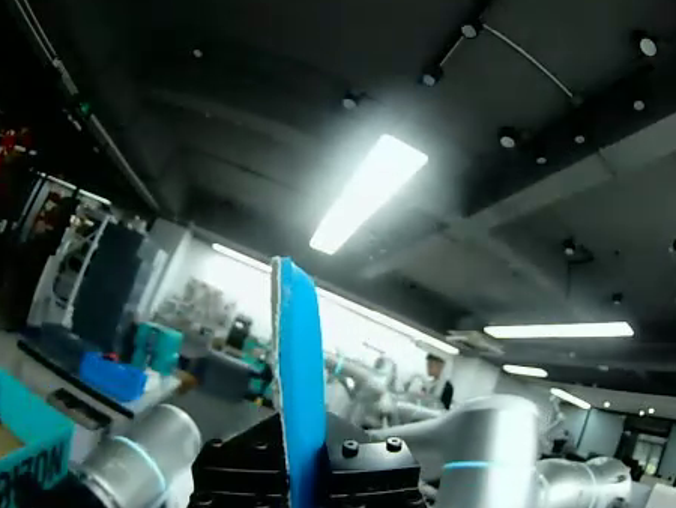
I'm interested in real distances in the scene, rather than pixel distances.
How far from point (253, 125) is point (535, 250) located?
324.7 cm

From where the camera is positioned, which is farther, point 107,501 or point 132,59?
point 132,59

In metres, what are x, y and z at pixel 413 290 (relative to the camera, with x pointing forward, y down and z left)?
(5.269, 0.599, -1.292)

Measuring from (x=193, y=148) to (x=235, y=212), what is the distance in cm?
157.0

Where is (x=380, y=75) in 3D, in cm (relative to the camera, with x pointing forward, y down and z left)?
(208.2, -132.8, -34.2)

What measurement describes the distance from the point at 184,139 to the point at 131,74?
1261 mm

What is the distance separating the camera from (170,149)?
4.093 m

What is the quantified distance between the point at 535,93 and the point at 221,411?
2.886 meters

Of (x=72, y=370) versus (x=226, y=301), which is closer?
(x=72, y=370)

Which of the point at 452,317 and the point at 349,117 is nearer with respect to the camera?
the point at 349,117

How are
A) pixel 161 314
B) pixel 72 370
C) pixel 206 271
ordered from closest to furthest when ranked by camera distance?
1. pixel 72 370
2. pixel 161 314
3. pixel 206 271

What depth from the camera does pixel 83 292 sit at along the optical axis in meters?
1.488

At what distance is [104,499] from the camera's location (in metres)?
0.187

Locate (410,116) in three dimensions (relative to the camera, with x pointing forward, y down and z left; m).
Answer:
(2.320, -1.101, -0.591)

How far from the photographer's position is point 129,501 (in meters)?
0.213

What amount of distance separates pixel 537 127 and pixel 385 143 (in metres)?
1.150

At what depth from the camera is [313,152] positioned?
3.179 meters

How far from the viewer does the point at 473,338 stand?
15.945ft

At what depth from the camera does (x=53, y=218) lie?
3.252 meters

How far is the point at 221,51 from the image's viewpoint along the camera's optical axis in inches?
88.72

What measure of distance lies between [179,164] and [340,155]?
286.2 cm

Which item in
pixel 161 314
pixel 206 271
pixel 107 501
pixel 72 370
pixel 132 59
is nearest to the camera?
pixel 107 501

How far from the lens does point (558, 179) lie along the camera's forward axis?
167.3 centimetres
